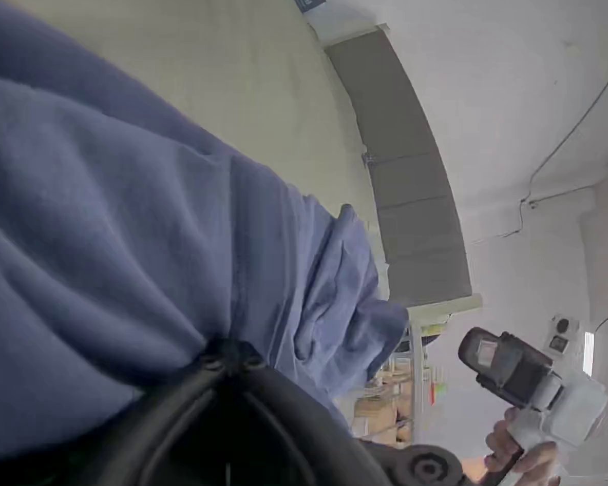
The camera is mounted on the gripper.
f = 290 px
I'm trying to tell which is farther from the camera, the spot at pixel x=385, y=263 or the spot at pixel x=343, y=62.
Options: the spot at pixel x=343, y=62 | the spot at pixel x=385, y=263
the spot at pixel x=343, y=62
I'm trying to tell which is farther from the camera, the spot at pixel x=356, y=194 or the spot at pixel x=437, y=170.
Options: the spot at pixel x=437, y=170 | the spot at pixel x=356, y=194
the spot at pixel x=437, y=170
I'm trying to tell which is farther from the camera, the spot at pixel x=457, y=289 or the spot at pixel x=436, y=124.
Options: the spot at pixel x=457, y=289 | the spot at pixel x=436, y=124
the spot at pixel x=436, y=124
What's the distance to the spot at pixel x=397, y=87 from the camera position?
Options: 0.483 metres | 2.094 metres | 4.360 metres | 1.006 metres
1.006 metres
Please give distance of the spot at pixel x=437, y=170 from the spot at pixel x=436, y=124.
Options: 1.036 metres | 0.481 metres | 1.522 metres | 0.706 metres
1.522 metres
